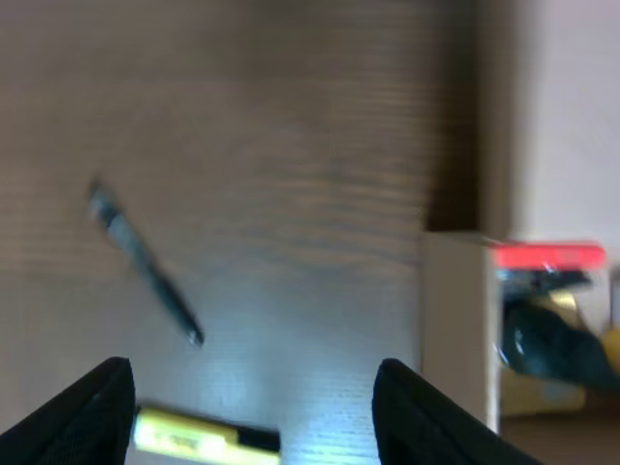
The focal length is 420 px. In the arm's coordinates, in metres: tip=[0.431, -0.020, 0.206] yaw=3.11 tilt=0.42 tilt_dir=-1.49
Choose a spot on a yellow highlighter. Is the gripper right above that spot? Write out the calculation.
Yellow highlighter: at (171, 433)
Spot straight below the gripper: (263, 267)
Error right in the picture ≈ -0.067 m
Error up in the picture ≈ -0.123 m
Picture right, in the arm's axes = (cos(yaw), sin(yaw)) = (cos(3.11), sin(3.11)) = (-1.000, 0.032)
Picture up, in the arm's axes = (-sin(yaw), cos(yaw)) = (-0.032, -1.000)
Move = error right · picture right + error up · picture up = -0.067 · (-1.000, 0.032) + (-0.123) · (-0.032, -1.000) = (0.071, 0.121) m
Target = tip + move = (0.431, -0.020) + (0.071, 0.121) = (0.502, 0.101) m
Length of the move = √(0.071² + 0.121²) = 0.140 m
Lined up (within 0.02 m)? 0.140 ≥ 0.02, so no
